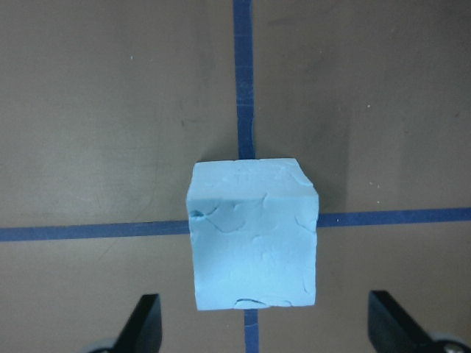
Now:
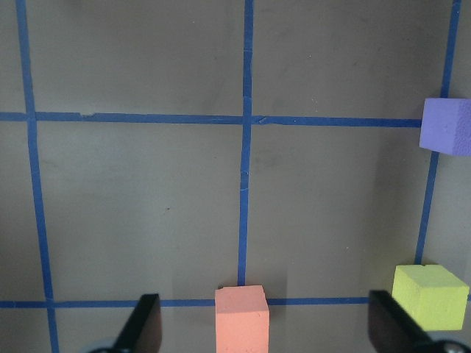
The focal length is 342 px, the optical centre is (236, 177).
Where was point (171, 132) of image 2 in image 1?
[116, 251]
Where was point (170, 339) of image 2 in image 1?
out of view
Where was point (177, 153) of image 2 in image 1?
[133, 281]
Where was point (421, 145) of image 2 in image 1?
out of view
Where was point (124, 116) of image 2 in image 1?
[30, 231]
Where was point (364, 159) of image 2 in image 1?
[459, 270]
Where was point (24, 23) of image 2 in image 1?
out of view
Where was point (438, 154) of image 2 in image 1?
out of view
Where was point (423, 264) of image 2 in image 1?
out of view
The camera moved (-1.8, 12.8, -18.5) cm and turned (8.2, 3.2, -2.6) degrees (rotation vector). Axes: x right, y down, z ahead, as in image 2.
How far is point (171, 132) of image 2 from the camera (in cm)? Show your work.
Match in image 1: (116, 251)
Lens distortion: small
Without the rotation = (116, 251) rotated by (-8.2, -3.2, 2.6) degrees = (84, 300)
Shift in y = 300 - 132 = 168 px
Pixels from centre = 300 - 177 = 123 px
Depth = (focal length * move down - pixels from centre * move ahead) / shift = (342 * 12.8 - 123 * (-18.5)) / 168 = (4377.6 - (-2275.5)) / 168 = 6653.1 / 168 = 39.6 cm
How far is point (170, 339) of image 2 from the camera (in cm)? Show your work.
Match in image 1: out of view, so can't triangulate
Estimated depth: about 45.4 cm
